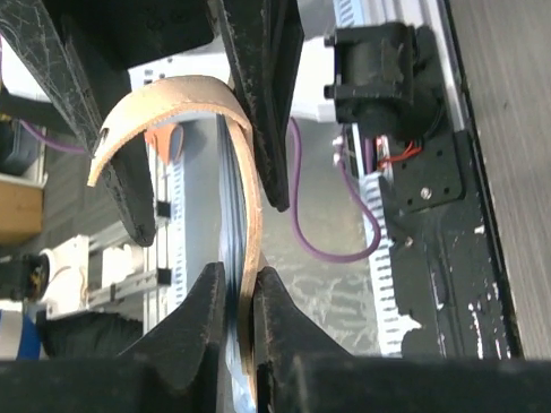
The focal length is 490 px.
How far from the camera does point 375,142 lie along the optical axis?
57.2 centimetres

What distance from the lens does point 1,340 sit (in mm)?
941

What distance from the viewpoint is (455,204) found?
1.594ft

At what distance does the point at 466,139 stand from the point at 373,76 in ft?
0.447

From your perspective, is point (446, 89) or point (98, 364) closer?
point (98, 364)

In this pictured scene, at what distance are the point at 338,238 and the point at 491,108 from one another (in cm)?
21.1

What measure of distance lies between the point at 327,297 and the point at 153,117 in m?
0.474

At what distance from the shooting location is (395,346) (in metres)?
0.501

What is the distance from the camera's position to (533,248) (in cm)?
43.2

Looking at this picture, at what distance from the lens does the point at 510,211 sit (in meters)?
0.451

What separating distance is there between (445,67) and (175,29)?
41.1 cm

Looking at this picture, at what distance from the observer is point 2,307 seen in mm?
989

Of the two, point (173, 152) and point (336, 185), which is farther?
point (173, 152)

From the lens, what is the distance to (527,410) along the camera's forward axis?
0.105 ft

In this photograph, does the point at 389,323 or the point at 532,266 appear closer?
the point at 532,266

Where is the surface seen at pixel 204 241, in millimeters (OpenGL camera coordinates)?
(-111, -55, -756)

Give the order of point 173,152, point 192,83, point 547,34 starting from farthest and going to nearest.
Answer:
point 173,152 → point 547,34 → point 192,83

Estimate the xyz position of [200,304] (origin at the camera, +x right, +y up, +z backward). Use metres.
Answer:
(-0.016, -0.021, -0.104)

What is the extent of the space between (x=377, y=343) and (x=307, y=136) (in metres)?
0.275

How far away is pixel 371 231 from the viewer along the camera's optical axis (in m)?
0.547

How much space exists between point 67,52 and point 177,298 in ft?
2.217

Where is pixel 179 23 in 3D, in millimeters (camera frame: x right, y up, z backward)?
(-35, 66, -176)

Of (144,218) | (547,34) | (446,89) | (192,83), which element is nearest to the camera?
(192,83)
